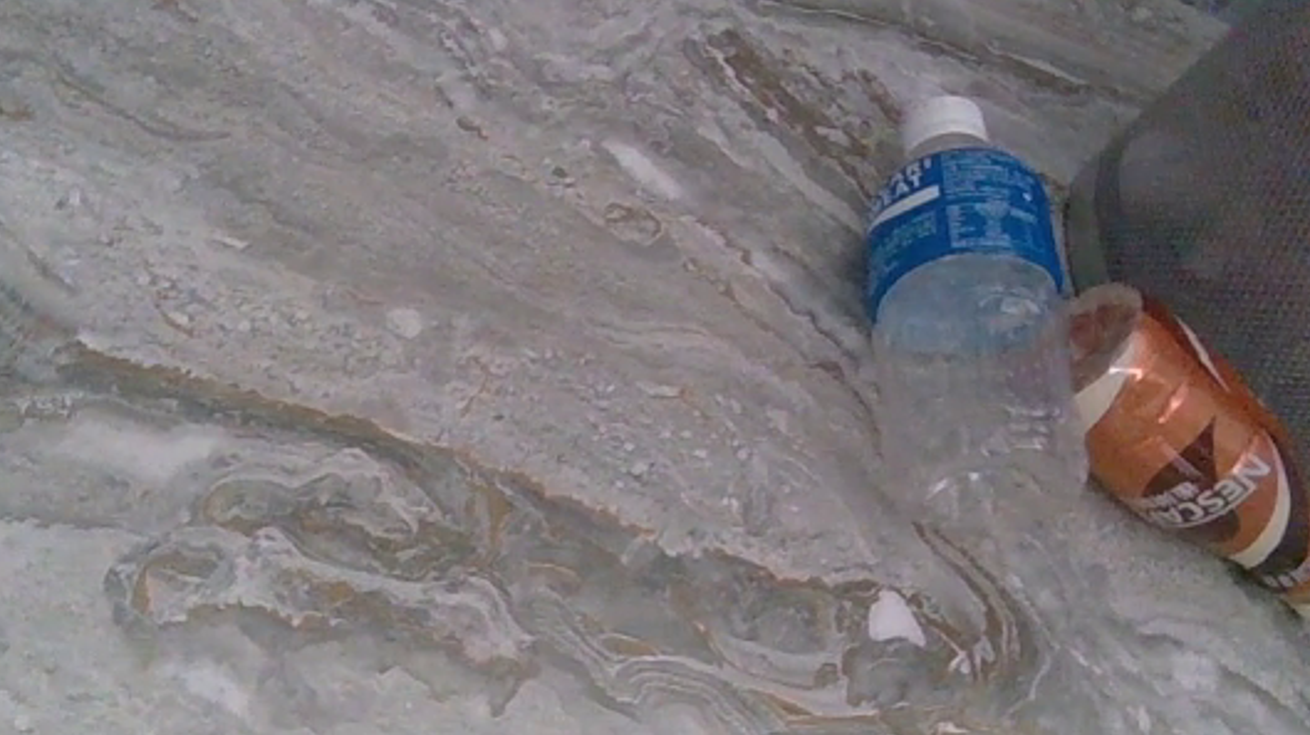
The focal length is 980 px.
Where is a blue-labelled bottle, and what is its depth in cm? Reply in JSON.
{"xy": [964, 256], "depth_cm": 31.6}
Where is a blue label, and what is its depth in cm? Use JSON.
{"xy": [957, 201], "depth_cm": 32.3}
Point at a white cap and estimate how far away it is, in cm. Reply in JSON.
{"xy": [947, 115], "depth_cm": 36.2}
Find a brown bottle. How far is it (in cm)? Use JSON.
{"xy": [1189, 449], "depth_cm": 32.8}
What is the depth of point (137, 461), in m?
0.243
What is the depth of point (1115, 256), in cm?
40.6
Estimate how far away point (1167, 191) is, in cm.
38.8
